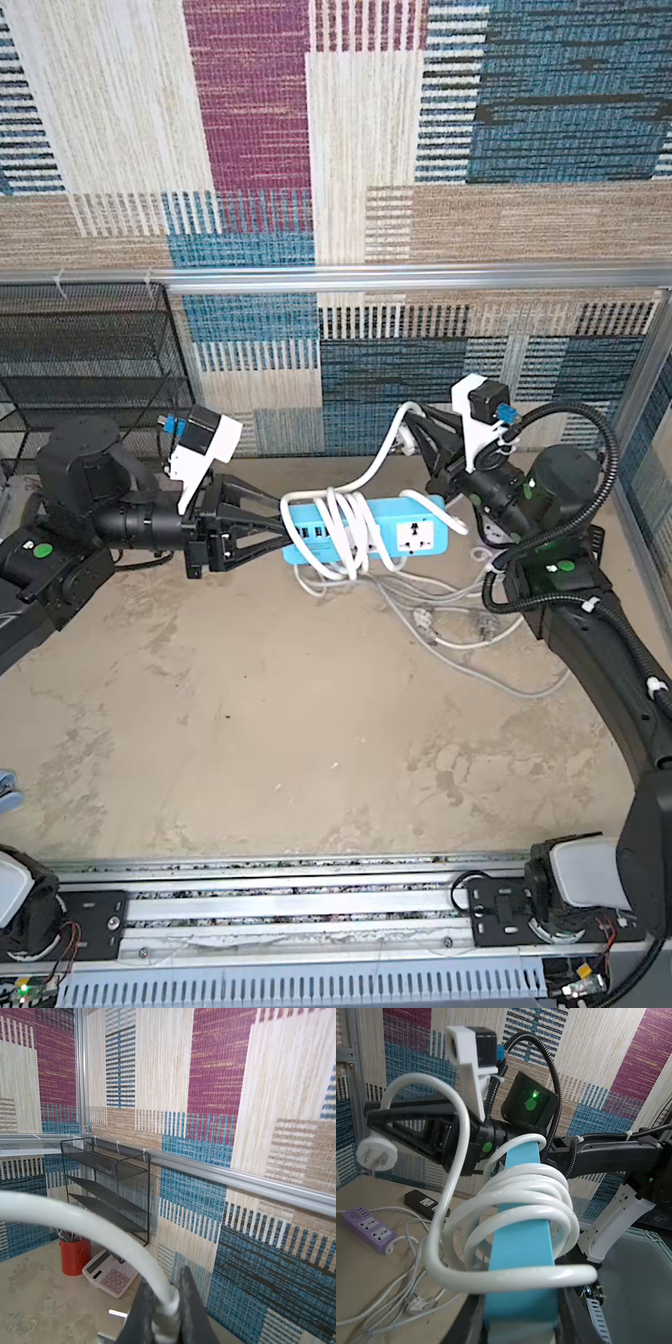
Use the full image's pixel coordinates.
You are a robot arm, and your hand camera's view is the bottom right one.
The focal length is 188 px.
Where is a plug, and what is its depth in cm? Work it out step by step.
Position in the image: (377, 1154)
Opposite edges: (368, 1169), (386, 1138)
Apparent size = sqrt((386 - 368)**2 + (1169 - 1138)**2) = 36 px
Real size ~ 3.8 cm
Depth = focal length * real size / apparent size = 188 * 3.8 / 36 = 19.8 cm
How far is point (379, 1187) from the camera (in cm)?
65.5
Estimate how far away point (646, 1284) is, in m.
0.654
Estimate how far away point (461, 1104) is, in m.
0.166
